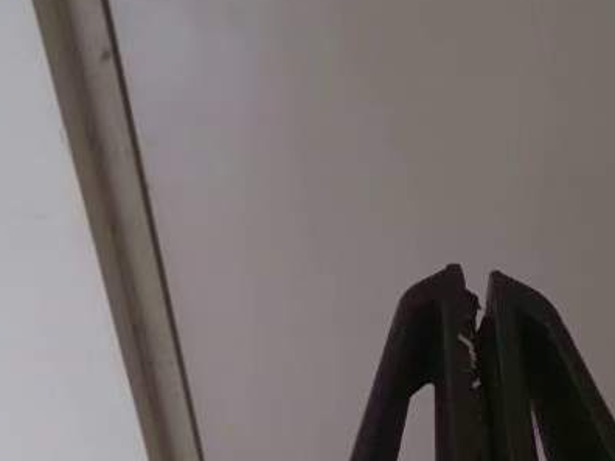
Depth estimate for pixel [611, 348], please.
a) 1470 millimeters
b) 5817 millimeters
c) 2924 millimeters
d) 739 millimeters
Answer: d
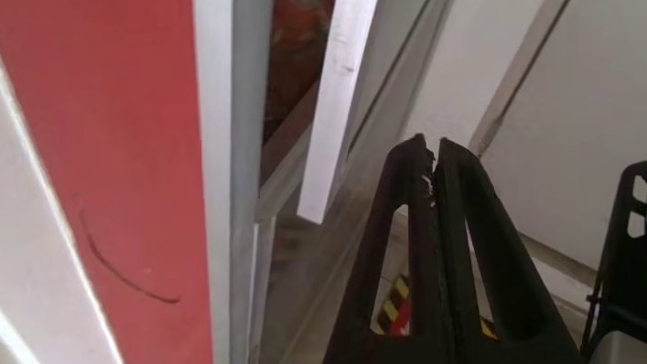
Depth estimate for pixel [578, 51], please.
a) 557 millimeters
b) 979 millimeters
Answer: b
